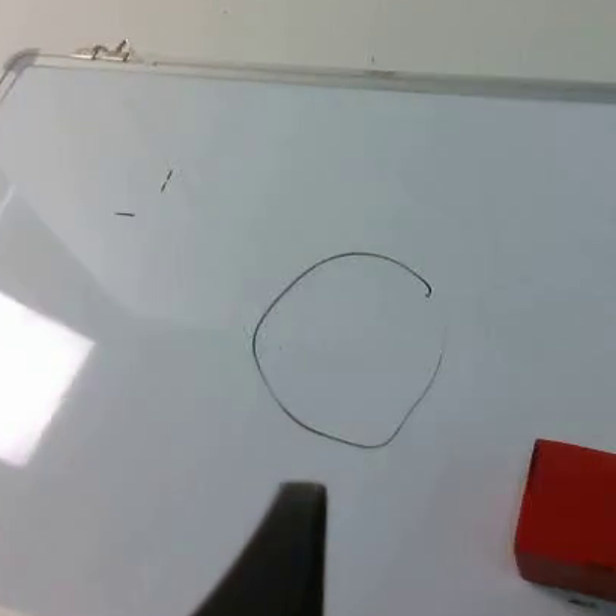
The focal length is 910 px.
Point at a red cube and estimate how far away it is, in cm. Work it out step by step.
Pixel: (585, 507)
Opposite edges: (570, 589), (600, 451)
Apparent size = √((600 - 570)² + (589 - 451)²) = 141 px
True size ≈ 6.2 cm
Distance from the camera = focal length · true size / apparent size = 910 · 6.2 / 141 = 40.0 cm
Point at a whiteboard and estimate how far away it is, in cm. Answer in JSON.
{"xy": [185, 292], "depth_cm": 53.9}
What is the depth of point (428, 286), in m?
0.502
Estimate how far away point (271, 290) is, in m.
0.525
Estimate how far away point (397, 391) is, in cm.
47.3
